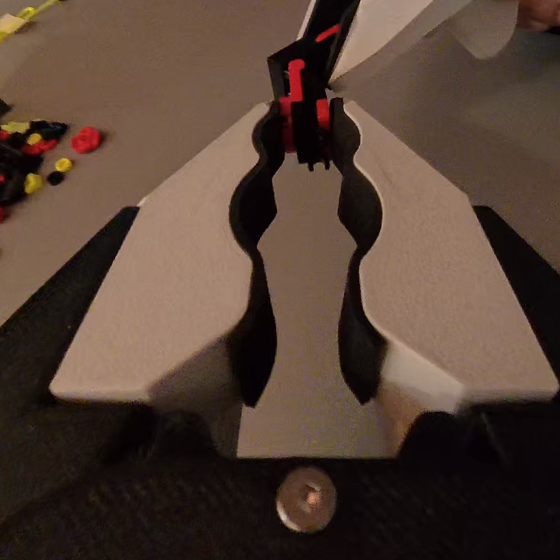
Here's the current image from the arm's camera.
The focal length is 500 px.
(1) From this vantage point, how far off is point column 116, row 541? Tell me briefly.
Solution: About 2.2 in from the camera.
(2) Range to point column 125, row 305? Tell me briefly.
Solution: 3.2 in.
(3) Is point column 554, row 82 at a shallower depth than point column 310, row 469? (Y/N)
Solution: N
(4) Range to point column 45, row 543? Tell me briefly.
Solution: Looks like 2.2 in.
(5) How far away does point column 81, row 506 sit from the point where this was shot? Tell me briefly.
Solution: The depth is 2.3 in.
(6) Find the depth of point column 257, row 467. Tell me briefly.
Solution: Its depth is about 2.3 in.
